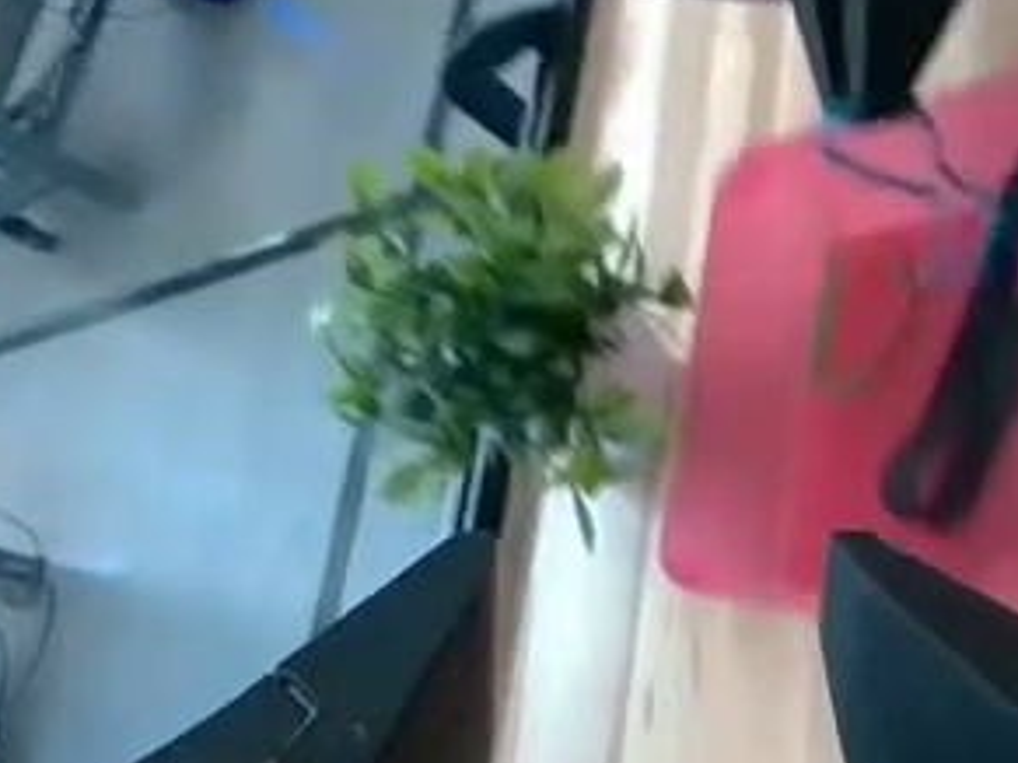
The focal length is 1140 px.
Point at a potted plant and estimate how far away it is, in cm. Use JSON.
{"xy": [495, 292], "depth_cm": 43.2}
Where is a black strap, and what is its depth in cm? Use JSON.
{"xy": [939, 467], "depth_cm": 41.9}
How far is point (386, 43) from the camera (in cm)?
284.2
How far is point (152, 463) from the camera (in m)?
2.830
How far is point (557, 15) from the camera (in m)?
0.677
